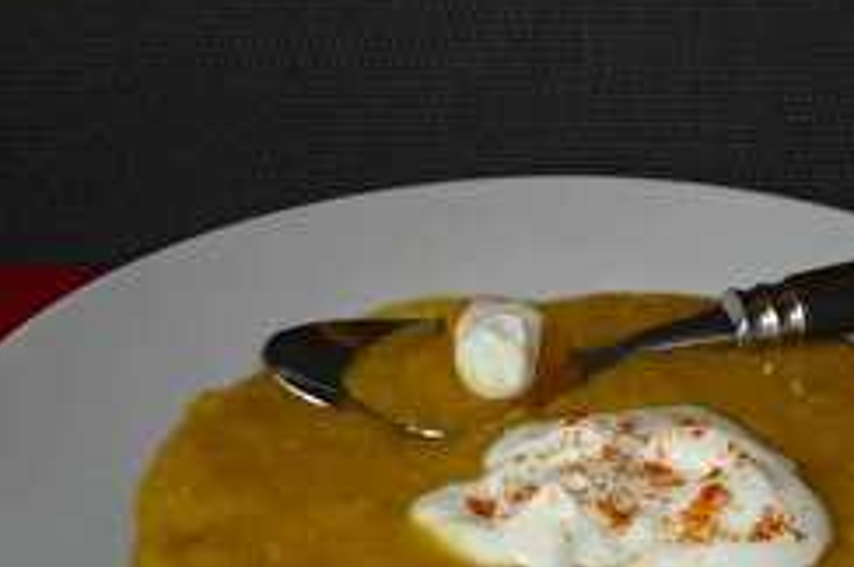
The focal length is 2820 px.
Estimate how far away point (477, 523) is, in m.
0.53
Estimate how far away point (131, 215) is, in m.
0.74
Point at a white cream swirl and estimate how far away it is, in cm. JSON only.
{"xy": [635, 502], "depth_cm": 53.1}
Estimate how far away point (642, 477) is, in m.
0.54
